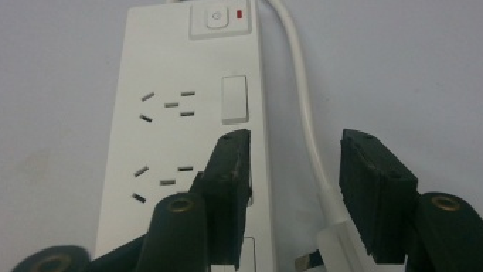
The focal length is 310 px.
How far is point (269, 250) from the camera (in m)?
0.139
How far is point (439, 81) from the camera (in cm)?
19.2
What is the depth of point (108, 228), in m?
0.147
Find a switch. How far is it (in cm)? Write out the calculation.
Location: (234, 95)
Edge pixels: (223, 100), (247, 99)
Size in pixels = √((247 - 223)² + (100 - 99)²) = 24 px
Real size ≈ 1.3 cm
Depth = focal length × real size / size in pixels = 310 × 1.3 / 24 = 16.8 cm
